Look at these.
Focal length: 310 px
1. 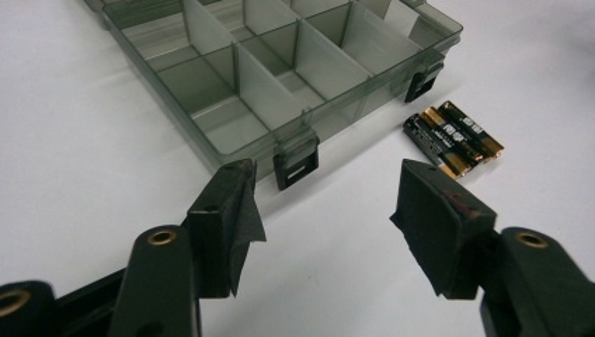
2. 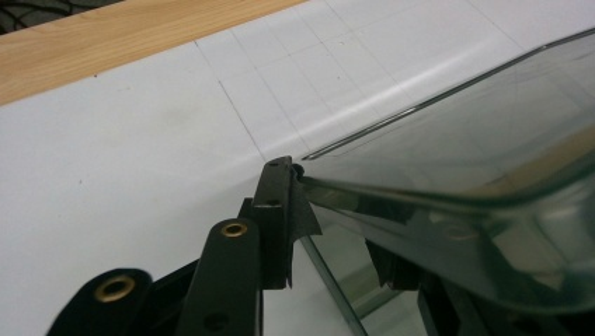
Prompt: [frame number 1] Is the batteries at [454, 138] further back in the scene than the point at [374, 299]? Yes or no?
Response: Yes.

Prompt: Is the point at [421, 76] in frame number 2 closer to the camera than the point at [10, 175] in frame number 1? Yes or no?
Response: No.

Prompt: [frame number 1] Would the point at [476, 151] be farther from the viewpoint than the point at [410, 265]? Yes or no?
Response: Yes.

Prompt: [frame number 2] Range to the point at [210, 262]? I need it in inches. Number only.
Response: 2.4

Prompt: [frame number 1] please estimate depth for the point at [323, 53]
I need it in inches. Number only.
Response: 7.5

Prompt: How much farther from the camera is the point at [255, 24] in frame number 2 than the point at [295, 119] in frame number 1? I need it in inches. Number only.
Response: 4.6

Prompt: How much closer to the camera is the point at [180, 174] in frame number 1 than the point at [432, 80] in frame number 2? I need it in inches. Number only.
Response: 2.8

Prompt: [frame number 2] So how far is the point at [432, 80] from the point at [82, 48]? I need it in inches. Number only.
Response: 11.7

